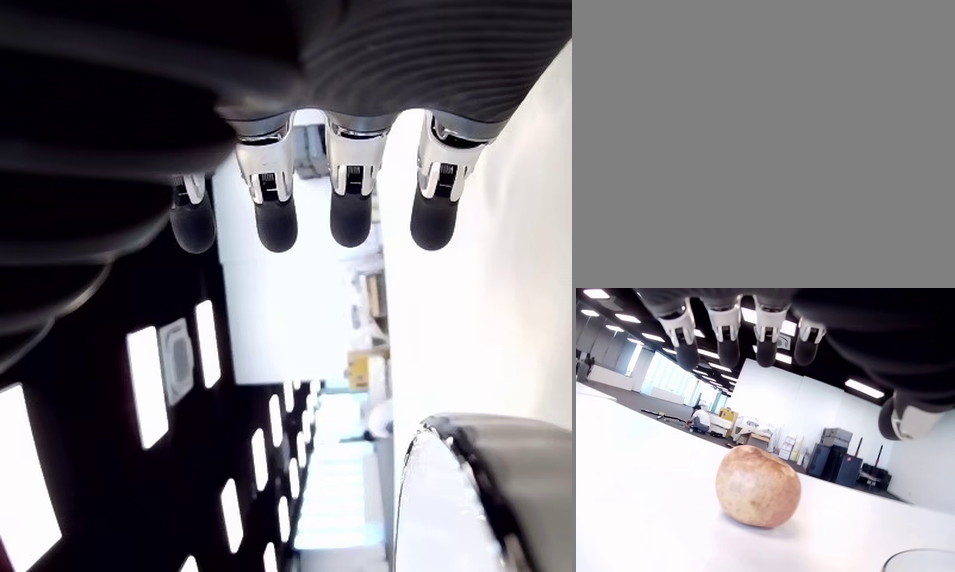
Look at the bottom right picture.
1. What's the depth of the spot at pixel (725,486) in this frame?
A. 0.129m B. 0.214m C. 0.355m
B. 0.214m
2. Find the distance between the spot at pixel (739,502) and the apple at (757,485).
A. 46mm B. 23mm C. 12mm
B. 23mm
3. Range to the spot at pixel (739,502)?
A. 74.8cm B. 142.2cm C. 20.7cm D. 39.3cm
C. 20.7cm
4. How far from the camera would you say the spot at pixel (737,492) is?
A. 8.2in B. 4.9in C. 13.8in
A. 8.2in
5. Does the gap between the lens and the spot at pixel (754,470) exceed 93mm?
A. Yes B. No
A. Yes
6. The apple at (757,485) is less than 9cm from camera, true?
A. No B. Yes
A. No
